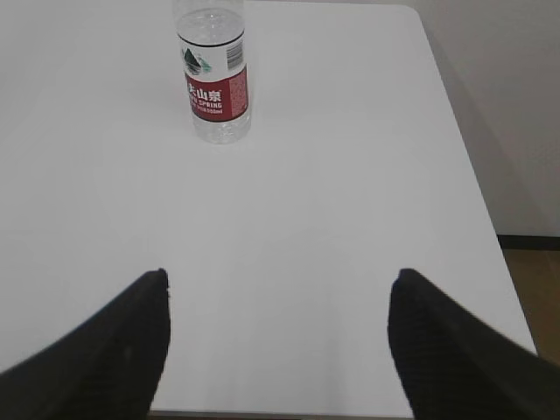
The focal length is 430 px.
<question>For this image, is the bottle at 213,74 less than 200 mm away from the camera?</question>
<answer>no</answer>
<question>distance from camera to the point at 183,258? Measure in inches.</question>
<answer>Looks like 15.3 in.</answer>
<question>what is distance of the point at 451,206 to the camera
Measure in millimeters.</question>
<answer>433 mm from the camera.</answer>
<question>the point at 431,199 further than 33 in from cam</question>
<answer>no</answer>
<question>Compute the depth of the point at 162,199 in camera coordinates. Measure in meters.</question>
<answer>It's roughly 0.428 m from the lens.</answer>
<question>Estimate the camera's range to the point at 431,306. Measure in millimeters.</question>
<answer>Depth: 93 mm.</answer>
